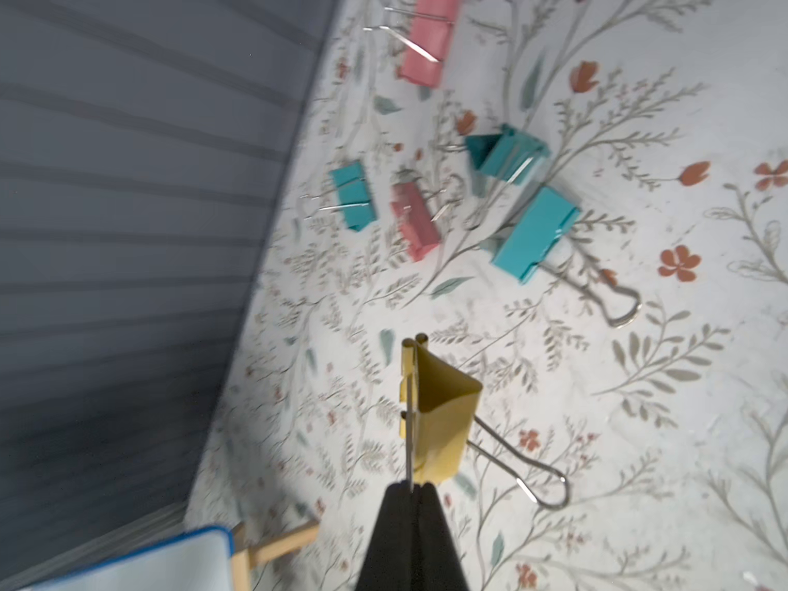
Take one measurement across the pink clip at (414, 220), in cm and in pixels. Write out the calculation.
True span ≈ 5.2 cm
Edge pixels: (400, 183), (427, 252)
Span in the image = √((427 - 400)² + (252 - 183)²) = 74 px
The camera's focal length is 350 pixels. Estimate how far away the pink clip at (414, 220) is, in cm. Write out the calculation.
Distance from the camera = focal length × true span / span in the image = 350 × 5.2 / 74 = 24.6 cm
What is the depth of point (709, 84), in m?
0.16
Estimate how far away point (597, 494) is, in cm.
20.2
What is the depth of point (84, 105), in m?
0.27
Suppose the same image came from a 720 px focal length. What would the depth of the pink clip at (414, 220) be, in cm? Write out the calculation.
Distance from the camera = focal length × true span / span in the image = 720 × 5.2 / 74 = 50.6 cm
